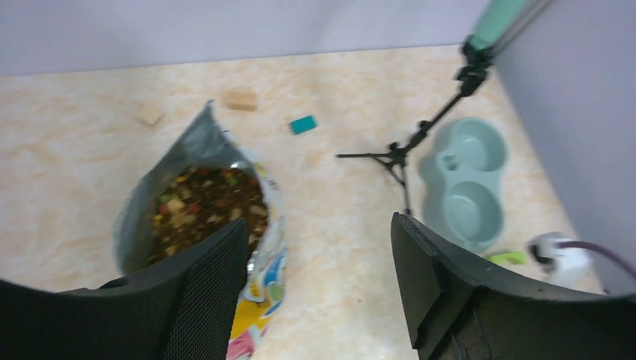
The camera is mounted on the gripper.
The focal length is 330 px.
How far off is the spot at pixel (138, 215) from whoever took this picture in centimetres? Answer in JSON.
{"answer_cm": 30.8}
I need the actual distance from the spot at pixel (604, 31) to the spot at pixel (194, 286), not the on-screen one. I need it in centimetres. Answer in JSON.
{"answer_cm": 89.7}
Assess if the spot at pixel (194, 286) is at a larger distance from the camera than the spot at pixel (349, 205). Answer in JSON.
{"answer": false}
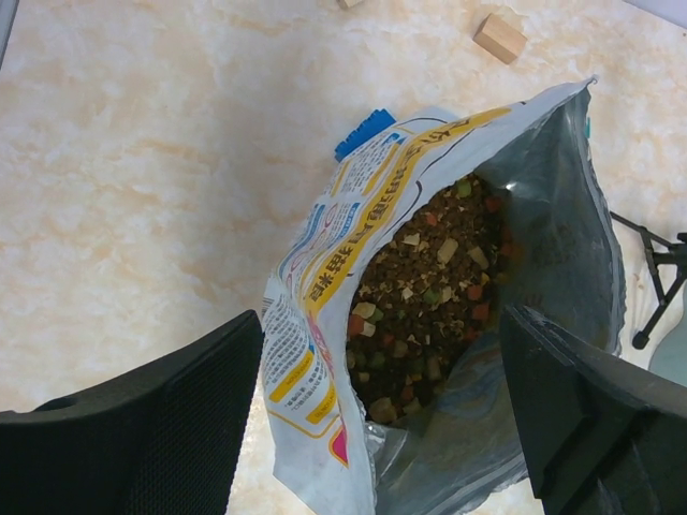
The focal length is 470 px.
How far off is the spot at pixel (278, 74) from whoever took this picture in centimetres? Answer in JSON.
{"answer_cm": 47.2}
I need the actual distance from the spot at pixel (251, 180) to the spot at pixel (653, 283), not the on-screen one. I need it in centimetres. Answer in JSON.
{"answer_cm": 49.7}
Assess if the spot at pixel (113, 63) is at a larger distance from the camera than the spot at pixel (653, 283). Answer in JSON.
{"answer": false}
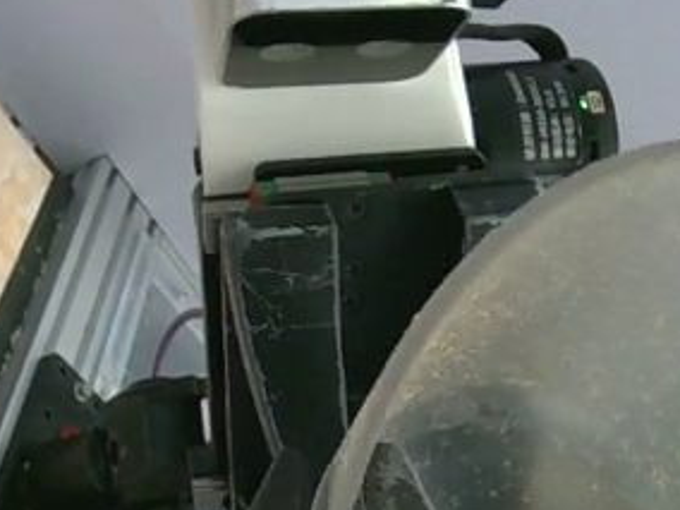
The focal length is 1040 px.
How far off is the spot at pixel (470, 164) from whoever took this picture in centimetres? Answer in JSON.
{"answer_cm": 22.7}
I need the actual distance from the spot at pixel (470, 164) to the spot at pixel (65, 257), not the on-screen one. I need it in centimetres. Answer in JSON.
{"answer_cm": 59.7}
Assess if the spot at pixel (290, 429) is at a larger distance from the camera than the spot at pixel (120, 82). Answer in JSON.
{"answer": false}
